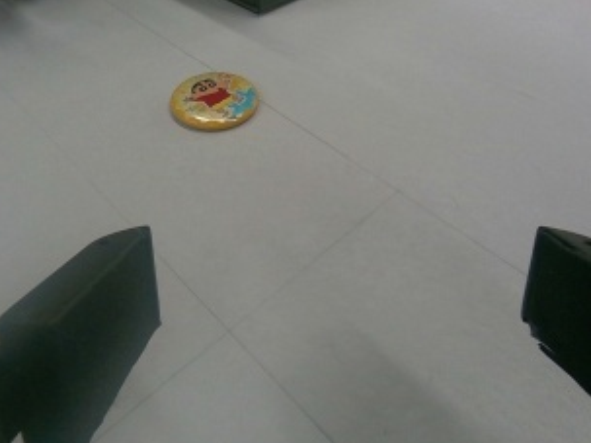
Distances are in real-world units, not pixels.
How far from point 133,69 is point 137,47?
2.3 cm

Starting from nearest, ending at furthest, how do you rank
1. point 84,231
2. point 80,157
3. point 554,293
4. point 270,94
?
point 554,293 < point 84,231 < point 80,157 < point 270,94

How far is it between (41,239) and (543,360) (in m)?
0.185

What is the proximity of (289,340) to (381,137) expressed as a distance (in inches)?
4.41

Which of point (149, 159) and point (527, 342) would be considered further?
point (149, 159)

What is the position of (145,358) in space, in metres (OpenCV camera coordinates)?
(-0.048, 0.043, 0.135)

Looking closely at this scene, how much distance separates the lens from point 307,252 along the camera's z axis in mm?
162

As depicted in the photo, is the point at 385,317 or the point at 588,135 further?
the point at 588,135

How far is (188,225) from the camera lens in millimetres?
169

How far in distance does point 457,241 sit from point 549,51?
0.573 feet

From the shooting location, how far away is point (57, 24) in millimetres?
270

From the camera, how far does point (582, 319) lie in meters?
0.077

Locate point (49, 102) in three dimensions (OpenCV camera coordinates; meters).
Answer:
(-0.126, -0.061, 0.218)

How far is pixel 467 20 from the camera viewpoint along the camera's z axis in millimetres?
283

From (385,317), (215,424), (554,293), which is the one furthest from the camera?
(385,317)

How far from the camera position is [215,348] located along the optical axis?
5.43 inches

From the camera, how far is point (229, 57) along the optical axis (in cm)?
24.8

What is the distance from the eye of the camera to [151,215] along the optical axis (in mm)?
173

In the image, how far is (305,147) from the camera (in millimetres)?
200

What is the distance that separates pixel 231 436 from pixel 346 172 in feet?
0.379

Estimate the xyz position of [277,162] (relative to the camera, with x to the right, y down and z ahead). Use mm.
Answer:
(-8, -26, 193)

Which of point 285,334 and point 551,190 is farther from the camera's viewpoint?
point 551,190

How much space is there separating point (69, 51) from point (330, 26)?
16.0 centimetres
